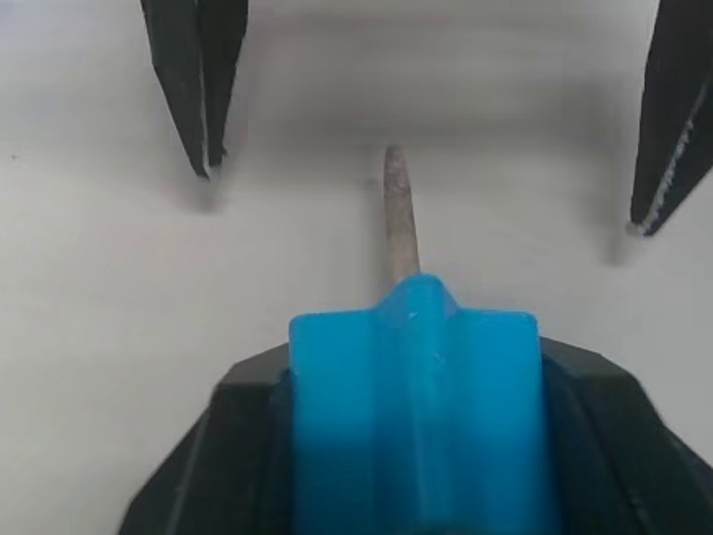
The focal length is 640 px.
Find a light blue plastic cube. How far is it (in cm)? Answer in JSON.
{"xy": [418, 433], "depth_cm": 7.1}
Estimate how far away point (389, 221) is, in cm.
11.4
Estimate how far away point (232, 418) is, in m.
0.071
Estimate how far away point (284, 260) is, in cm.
11.4
